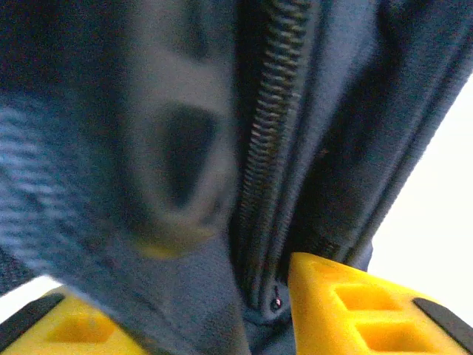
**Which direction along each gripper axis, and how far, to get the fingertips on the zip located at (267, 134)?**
It's 7 mm right, 47 mm up and 3 mm back.

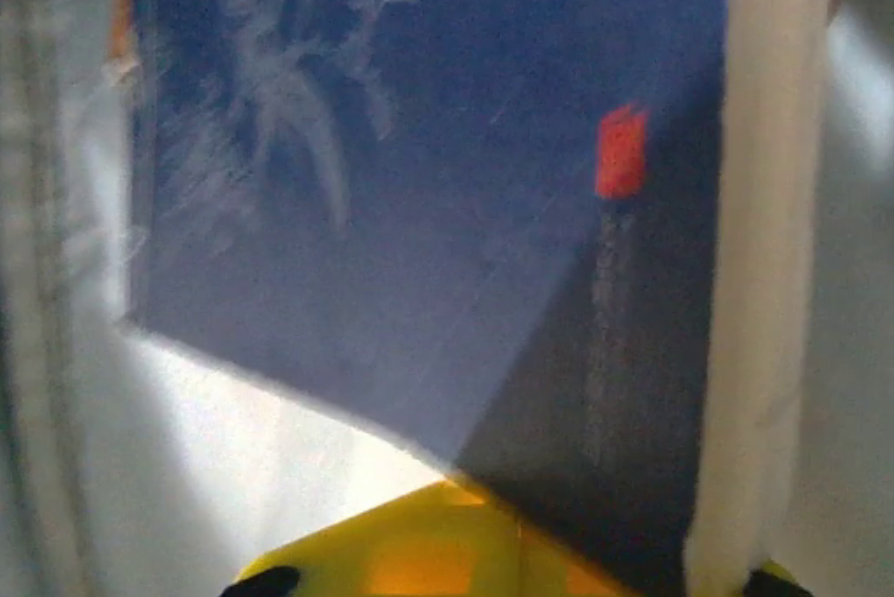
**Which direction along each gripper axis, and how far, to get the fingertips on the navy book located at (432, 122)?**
It's 11 mm left, 49 mm up and 12 mm forward.

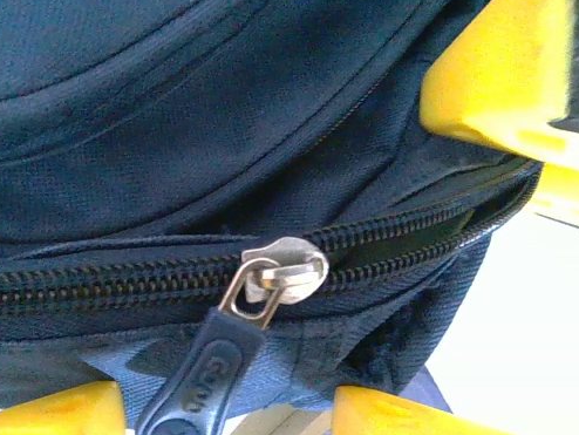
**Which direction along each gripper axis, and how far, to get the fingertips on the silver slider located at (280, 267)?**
It's 8 mm right, 35 mm up and 3 mm back.

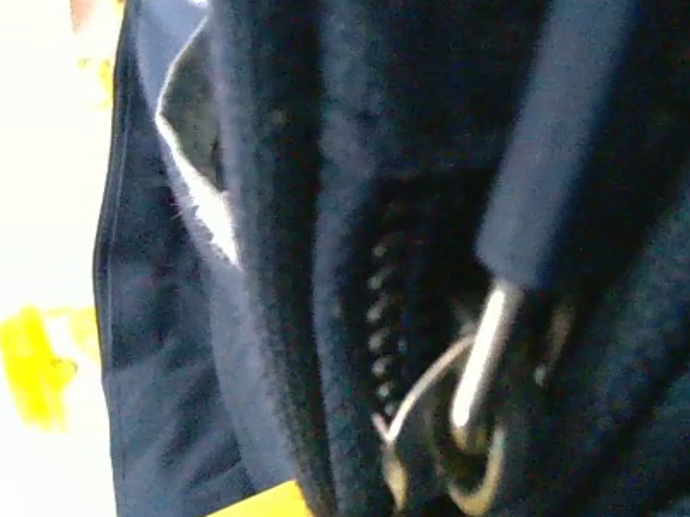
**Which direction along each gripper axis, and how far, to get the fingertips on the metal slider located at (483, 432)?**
It's 3 mm right, 33 mm up and 24 mm back.

